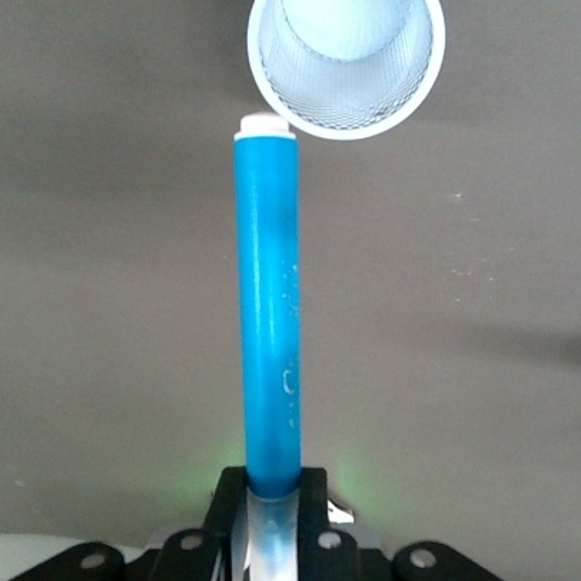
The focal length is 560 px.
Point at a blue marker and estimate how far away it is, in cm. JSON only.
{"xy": [264, 142], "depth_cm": 12.6}
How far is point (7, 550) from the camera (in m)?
0.895
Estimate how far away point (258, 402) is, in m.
0.143
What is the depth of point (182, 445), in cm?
67.3
